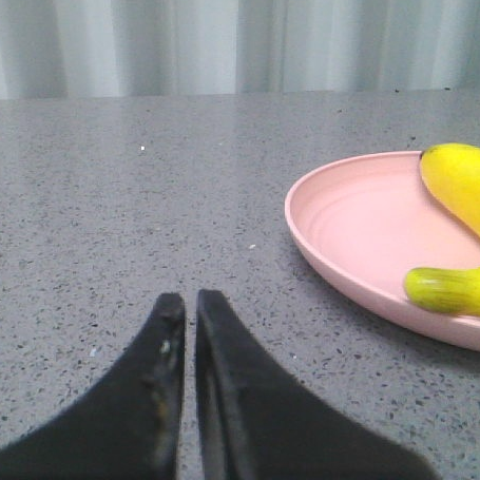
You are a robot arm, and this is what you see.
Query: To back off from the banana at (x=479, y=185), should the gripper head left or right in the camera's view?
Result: Left
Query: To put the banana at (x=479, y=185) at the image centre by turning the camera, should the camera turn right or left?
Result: Right
